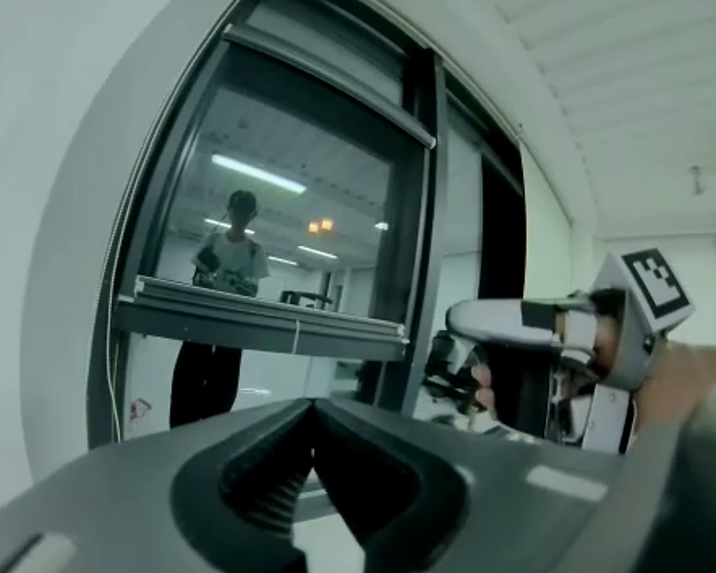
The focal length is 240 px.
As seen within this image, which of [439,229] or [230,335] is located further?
[439,229]

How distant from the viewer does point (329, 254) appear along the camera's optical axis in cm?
67.6

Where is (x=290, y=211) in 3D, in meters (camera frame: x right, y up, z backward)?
(-0.171, 0.197, -0.599)

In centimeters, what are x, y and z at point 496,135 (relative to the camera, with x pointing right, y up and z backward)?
(91.2, 94.5, -134.7)

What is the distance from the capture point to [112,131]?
0.738 ft

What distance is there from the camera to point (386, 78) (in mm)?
967

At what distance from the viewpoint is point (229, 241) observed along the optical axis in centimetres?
51.1

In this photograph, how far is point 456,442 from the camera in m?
0.065

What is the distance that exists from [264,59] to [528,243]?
151.5 centimetres

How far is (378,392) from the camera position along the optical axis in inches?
31.87

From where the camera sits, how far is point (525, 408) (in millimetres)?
161

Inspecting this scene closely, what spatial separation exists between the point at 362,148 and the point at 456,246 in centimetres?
80.7

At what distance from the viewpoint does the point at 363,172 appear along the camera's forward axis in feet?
2.399

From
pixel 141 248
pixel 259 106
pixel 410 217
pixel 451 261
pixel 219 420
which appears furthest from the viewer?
pixel 451 261

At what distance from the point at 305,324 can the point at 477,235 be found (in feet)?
4.074

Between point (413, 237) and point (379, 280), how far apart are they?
176 millimetres

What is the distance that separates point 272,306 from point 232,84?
0.575 metres

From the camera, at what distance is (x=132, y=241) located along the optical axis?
13.49 inches

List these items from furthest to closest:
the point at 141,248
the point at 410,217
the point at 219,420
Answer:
1. the point at 410,217
2. the point at 141,248
3. the point at 219,420

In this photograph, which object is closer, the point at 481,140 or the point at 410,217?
the point at 410,217

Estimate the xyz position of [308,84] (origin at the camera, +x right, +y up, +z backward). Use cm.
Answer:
(-11.9, 57.5, -56.4)

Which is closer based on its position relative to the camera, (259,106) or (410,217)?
(259,106)

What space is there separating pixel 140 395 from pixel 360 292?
2.388 feet
